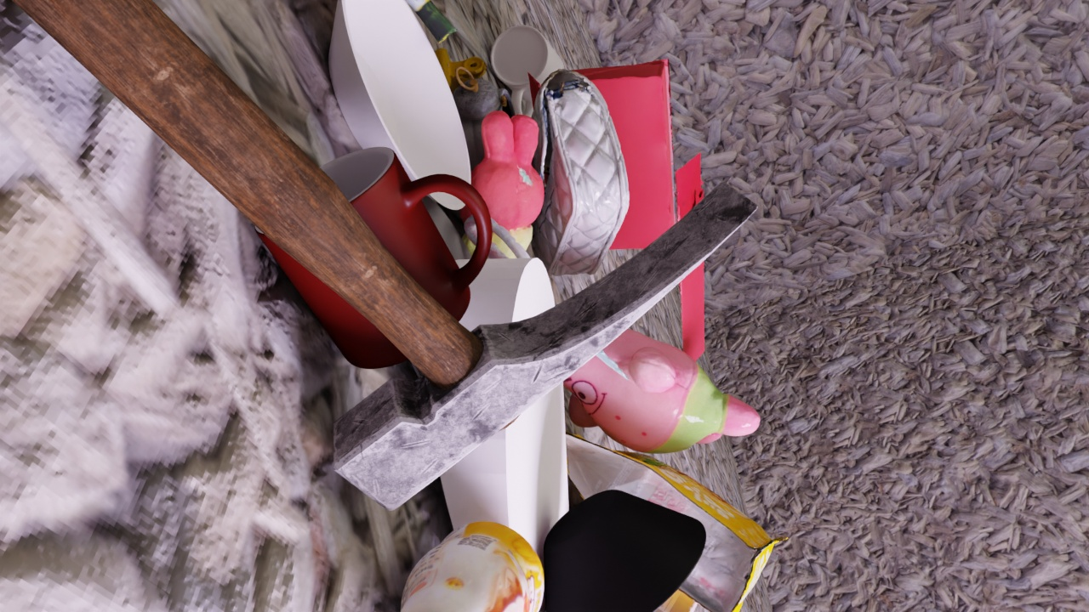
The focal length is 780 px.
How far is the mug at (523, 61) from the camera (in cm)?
98.9
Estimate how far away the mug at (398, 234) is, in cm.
37.6
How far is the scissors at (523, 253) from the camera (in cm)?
59.8
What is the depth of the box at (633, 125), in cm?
98.3
